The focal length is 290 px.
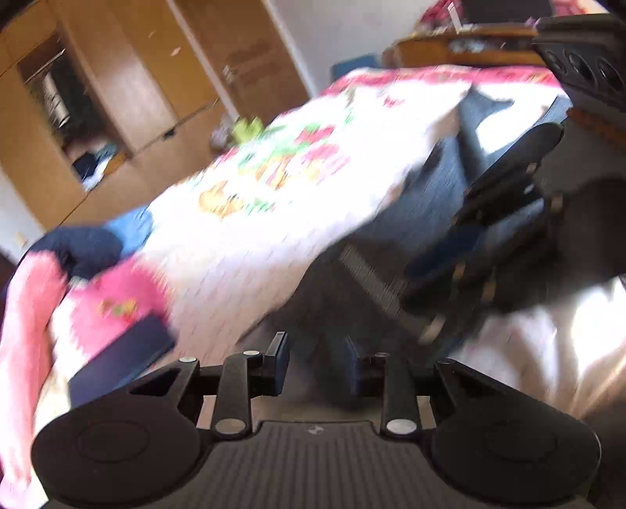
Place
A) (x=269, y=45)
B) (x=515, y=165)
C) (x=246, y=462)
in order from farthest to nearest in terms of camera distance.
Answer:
(x=269, y=45)
(x=515, y=165)
(x=246, y=462)

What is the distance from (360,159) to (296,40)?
2847 mm

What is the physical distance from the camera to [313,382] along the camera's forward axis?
239 mm

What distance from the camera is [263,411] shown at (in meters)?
0.238

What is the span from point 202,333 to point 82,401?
25.3cm

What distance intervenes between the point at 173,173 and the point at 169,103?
1.721 ft

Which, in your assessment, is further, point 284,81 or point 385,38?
point 284,81

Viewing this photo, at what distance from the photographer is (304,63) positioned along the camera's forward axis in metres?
2.541

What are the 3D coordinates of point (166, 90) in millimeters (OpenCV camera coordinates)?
(-1041, -1292, 1549)

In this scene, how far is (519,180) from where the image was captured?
0.129m

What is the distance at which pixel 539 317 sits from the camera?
0.195 m

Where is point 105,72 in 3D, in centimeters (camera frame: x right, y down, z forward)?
(-137.4, -132.4, 117.4)

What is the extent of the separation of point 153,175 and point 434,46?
6.631 feet

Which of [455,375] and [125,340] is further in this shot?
[125,340]

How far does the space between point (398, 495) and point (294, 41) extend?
11.189 ft

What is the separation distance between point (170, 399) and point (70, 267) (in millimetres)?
764

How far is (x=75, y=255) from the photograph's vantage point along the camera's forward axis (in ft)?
1.680

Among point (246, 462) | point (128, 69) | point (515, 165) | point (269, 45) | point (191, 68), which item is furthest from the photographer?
point (269, 45)

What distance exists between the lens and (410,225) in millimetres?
275

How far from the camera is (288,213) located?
45.7 centimetres

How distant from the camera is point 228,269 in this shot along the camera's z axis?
1.412ft

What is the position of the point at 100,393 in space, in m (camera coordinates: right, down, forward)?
(-0.326, 0.180, 0.326)

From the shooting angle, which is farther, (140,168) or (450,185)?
(140,168)
